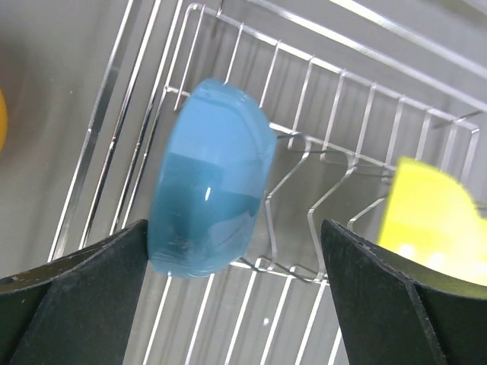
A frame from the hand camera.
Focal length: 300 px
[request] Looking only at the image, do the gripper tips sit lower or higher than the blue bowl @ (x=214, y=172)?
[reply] The gripper tips are lower in the image.
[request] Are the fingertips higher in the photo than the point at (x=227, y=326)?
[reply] Yes.
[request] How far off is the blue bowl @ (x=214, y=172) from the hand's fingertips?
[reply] 32 mm, roughly.
